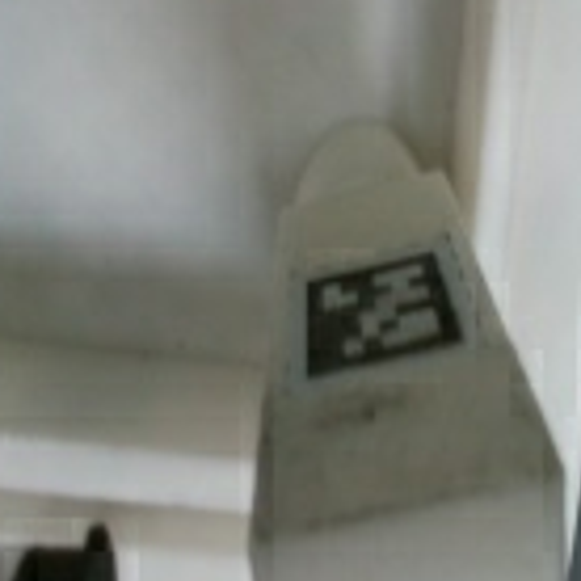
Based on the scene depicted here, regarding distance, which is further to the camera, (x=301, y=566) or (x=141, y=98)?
(x=141, y=98)

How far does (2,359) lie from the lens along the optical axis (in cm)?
15.2

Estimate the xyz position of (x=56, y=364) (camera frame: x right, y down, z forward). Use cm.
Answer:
(-5.1, 0.9, 15.3)

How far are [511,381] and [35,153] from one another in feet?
0.372

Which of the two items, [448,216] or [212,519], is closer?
[448,216]

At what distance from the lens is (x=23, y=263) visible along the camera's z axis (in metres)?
0.156

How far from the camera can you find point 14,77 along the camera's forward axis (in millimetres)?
149

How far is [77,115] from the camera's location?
0.150 m

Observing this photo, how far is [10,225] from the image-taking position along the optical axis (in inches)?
6.07

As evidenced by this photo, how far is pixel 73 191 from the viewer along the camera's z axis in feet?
0.501

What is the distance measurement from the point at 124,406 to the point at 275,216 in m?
0.040

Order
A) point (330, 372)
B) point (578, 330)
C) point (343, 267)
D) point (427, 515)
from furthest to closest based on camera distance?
point (578, 330) → point (343, 267) → point (330, 372) → point (427, 515)

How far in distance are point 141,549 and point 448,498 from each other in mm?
89

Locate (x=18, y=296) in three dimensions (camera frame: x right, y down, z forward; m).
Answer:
(-0.061, 0.001, 0.157)

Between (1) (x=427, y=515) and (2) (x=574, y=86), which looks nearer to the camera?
(1) (x=427, y=515)

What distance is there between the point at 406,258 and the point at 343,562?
0.044 m

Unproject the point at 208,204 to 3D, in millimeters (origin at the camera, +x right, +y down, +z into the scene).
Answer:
(-19, -11, 152)

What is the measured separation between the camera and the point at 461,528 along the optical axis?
0.065 m

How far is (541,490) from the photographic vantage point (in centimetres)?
6.4

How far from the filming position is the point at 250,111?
0.487 feet

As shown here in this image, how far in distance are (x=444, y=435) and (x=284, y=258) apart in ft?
0.160

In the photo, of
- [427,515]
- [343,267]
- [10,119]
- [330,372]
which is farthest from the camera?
[10,119]

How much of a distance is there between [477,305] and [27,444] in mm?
90
